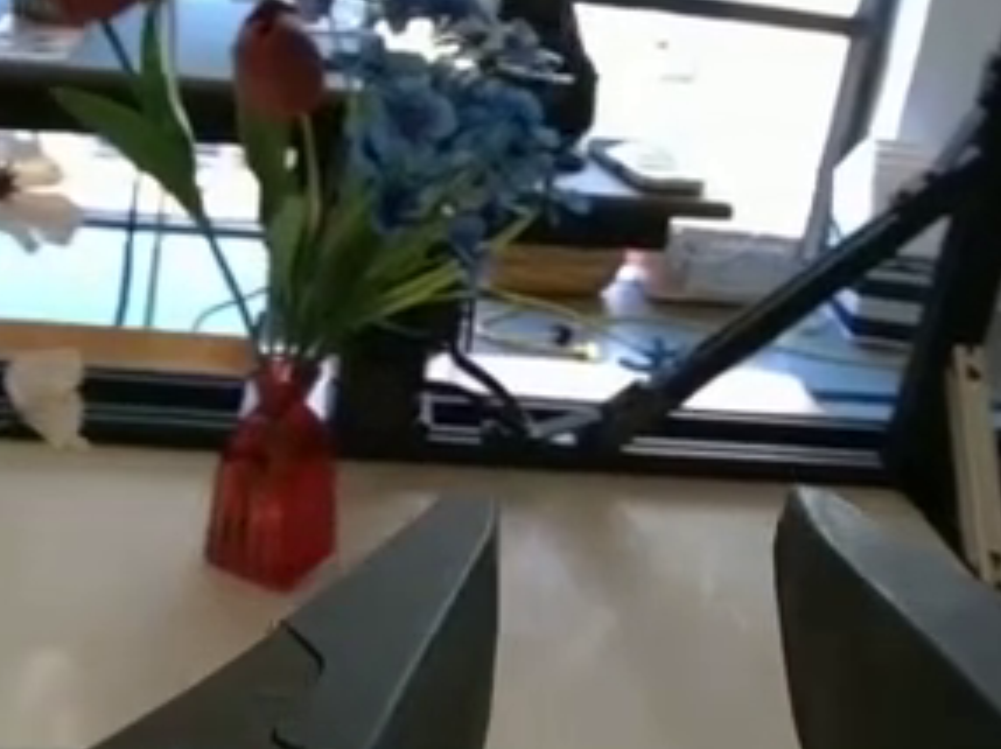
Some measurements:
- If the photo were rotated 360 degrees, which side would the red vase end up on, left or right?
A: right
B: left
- B
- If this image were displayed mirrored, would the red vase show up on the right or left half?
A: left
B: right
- B
